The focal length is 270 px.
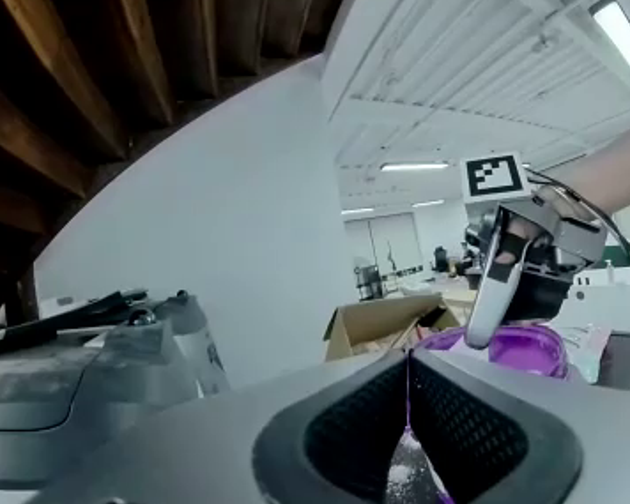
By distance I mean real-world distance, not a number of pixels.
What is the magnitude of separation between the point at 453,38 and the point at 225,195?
2015mm

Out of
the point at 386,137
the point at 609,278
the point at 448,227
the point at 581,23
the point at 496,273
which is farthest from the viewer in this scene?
the point at 448,227

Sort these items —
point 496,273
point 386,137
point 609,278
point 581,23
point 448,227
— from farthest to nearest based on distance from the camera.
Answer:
1. point 448,227
2. point 386,137
3. point 609,278
4. point 581,23
5. point 496,273

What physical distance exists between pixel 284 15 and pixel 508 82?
2.370m

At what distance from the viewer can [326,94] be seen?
191.4cm

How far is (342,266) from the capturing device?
175.2 centimetres

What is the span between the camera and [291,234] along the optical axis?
164.3cm

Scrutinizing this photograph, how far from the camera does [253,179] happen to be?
1566 mm

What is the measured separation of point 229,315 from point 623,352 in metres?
1.613

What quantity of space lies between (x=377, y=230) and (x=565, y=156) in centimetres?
430.4

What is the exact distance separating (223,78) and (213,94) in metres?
0.145

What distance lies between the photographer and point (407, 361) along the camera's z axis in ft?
0.328

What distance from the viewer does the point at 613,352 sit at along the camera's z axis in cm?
26.6

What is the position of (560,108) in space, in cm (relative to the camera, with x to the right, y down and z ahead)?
(320.7, -194.4, 222.5)

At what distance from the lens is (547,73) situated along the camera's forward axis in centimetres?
164.1

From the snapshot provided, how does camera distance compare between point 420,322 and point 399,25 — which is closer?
point 420,322

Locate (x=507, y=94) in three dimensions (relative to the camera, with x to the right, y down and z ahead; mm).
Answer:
(2077, -1802, 2126)

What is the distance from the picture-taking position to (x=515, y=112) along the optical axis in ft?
8.129

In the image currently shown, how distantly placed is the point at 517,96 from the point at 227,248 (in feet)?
10.957

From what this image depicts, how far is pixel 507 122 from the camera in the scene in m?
2.689

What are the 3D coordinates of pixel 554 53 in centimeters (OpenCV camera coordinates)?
(209.8, -186.3, 135.6)

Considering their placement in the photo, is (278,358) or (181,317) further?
(278,358)

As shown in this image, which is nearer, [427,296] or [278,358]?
[427,296]
